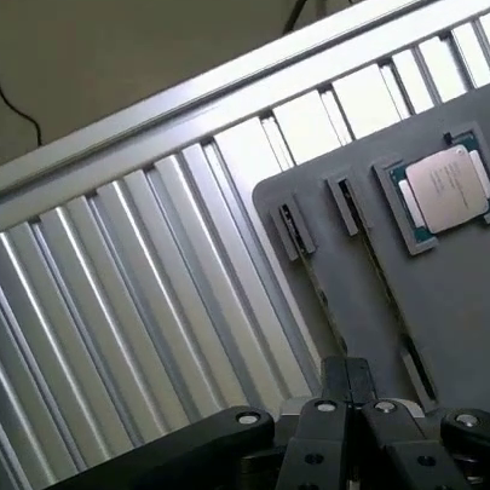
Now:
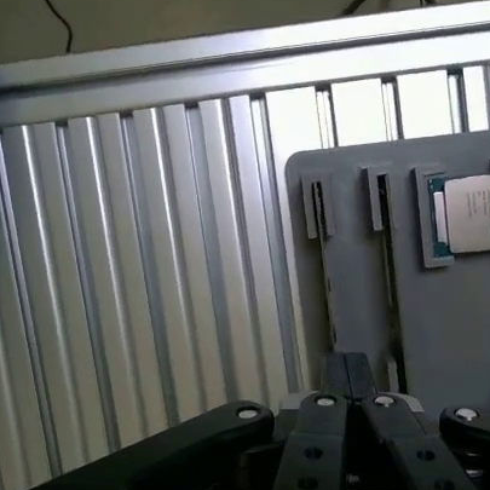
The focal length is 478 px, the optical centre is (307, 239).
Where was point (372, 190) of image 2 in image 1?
[337, 198]
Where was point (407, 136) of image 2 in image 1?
[358, 136]
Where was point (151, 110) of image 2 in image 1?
[113, 184]
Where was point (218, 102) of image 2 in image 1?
[172, 157]
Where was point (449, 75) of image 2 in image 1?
[381, 67]
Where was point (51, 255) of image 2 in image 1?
[60, 347]
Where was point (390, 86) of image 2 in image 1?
[329, 94]
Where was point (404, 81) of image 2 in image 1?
[340, 85]
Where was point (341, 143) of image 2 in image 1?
[298, 161]
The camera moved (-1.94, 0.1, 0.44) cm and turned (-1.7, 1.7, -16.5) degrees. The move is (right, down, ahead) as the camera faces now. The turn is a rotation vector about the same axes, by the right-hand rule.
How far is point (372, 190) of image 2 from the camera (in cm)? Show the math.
In image 1: (337, 198)
Lens distortion: small
Without the rotation = (337, 198) rotated by (1.7, -1.7, 16.5) degrees = (335, 192)
Shift in x = 335 - 372 = -37 px
Pixels from centre = 335 - 307 = 28 px
Depth = (focal length · move right - pixels from centre · move ahead) / shift = (478 · (-1.94) - 28 · 0.44) / (-37) = (-927.32 - 12.32) / (-37) = -939.64 / (-37) = 25.4 cm
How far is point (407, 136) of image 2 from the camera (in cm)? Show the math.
In image 1: (358, 136)
Lens distortion: small
Without the rotation = (358, 136) rotated by (1.7, -1.7, 16.5) degrees = (373, 138)
Shift in x = 373 - 407 = -34 px
Pixels from centre = 373 - 307 = 66 px
Depth = (focal length · move right - pixels from centre · move ahead) / shift = (478 · (-1.94) - 66 · 0.44) / (-34) = (-927.32 - 29.04) / (-34) = -956.36 / (-34) = 28.1 cm
